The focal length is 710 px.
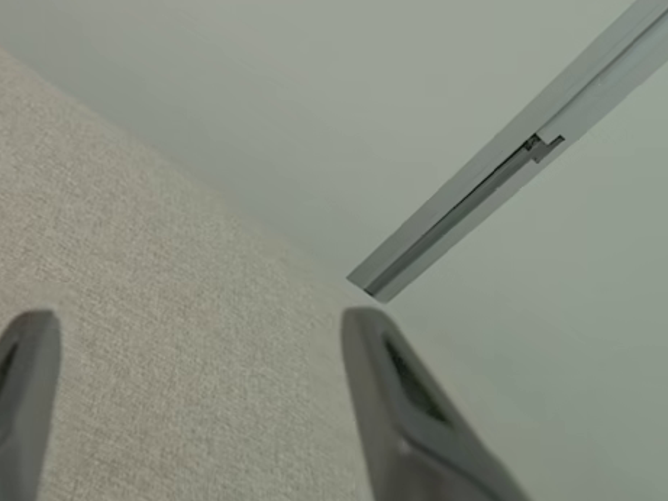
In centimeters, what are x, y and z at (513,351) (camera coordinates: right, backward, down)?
(21.8, -91.8, 12.6)

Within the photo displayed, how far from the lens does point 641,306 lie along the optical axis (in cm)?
89.5

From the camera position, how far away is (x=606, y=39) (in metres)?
0.73

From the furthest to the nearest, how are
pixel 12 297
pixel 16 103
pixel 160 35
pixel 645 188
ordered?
pixel 645 188
pixel 160 35
pixel 16 103
pixel 12 297

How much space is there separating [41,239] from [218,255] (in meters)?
0.12

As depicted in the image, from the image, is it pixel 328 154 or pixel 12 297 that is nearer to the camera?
pixel 12 297

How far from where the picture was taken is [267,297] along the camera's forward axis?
375 mm

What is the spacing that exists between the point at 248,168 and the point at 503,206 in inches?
11.19

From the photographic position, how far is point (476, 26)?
70.7 centimetres

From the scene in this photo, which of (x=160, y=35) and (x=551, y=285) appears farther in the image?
(x=551, y=285)

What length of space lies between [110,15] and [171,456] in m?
0.53

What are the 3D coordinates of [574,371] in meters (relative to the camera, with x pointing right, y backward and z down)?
(0.297, -0.940, 0.154)

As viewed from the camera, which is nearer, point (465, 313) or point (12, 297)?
point (12, 297)

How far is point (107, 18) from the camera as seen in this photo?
0.66m

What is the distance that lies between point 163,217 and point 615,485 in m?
0.44

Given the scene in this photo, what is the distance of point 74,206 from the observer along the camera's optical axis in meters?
0.31

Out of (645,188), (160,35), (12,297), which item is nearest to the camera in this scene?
(12,297)

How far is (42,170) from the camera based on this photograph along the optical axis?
315mm

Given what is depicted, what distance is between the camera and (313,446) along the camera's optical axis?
30.1 cm

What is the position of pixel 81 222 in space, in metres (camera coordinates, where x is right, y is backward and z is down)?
(-0.113, -0.305, -0.013)

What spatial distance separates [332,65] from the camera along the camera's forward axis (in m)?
0.71

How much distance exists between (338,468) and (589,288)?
649mm

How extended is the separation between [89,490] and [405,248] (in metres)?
0.65
